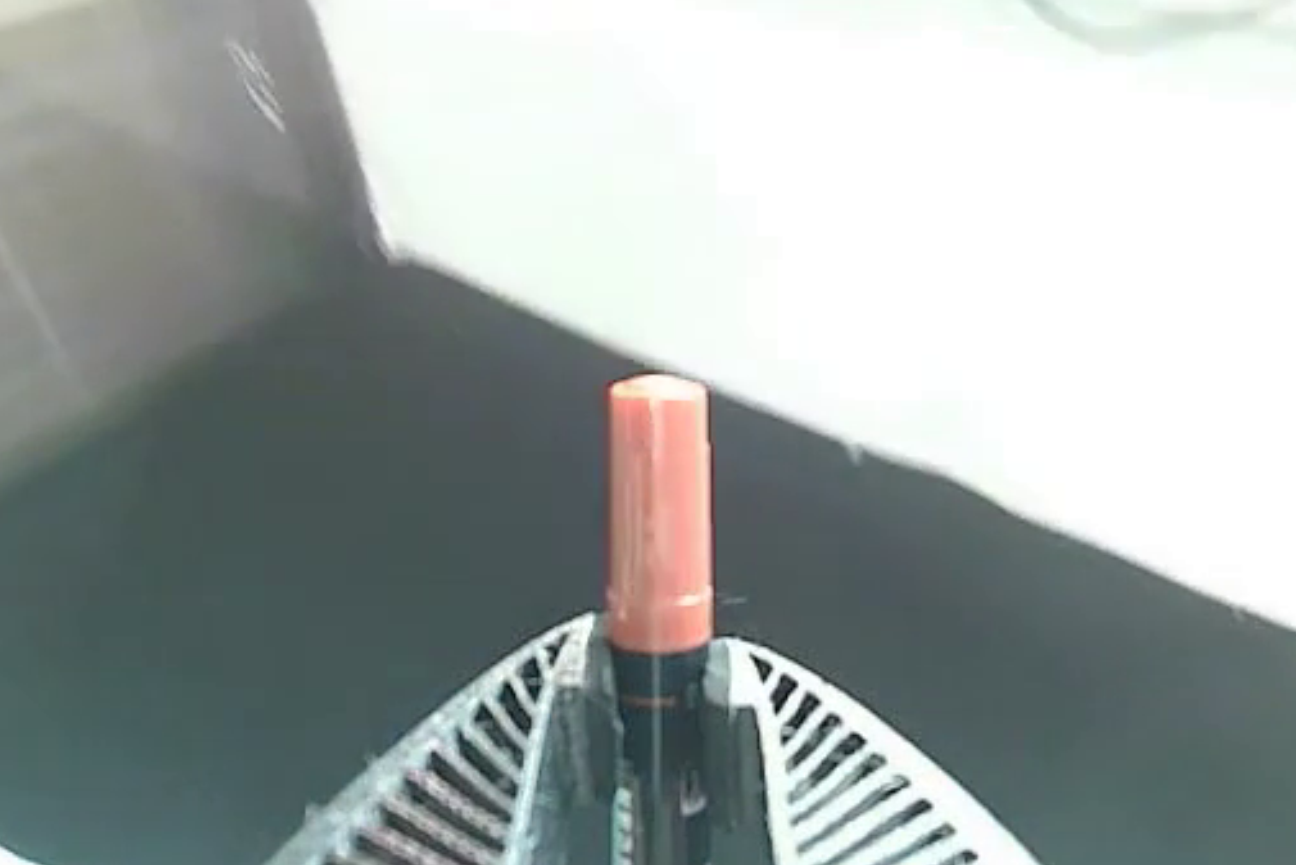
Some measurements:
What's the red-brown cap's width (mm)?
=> about 11 mm
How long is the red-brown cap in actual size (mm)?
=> about 30 mm
